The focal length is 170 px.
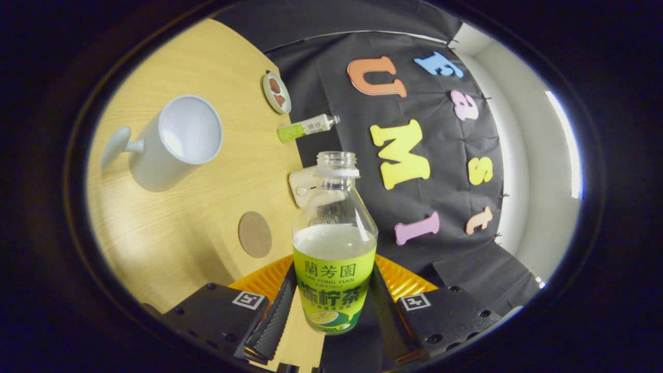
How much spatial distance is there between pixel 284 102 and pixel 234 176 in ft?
1.62

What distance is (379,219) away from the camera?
0.85 meters

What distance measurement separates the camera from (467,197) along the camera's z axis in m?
0.81

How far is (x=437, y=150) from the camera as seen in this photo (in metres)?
0.77

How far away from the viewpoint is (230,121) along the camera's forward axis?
0.976 ft

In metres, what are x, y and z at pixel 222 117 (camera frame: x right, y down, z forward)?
(-0.249, -0.181, 0.267)

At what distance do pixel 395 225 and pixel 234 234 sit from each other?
0.80 m

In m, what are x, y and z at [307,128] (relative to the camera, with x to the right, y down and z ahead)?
(-0.093, -0.228, 0.500)

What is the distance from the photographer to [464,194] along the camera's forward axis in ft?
2.67

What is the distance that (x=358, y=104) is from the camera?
0.70m

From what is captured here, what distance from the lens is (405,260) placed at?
3.007 ft

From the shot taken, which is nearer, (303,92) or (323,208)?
(323,208)

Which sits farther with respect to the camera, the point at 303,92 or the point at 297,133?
the point at 303,92

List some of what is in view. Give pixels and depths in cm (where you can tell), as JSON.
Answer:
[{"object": "tube", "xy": [306, 127], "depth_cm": 49.9}, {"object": "table", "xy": [207, 207], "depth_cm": 20.6}, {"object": "bottle", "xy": [334, 248], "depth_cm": 9.5}, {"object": "small dish", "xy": [276, 92]}, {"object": "cup", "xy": [176, 140]}, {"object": "coaster", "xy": [255, 234], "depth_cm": 31.6}]

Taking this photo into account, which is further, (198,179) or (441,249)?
(441,249)

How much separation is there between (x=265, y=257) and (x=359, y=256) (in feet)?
1.03

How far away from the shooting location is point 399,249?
2.948 ft

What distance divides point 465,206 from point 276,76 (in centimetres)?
130.8
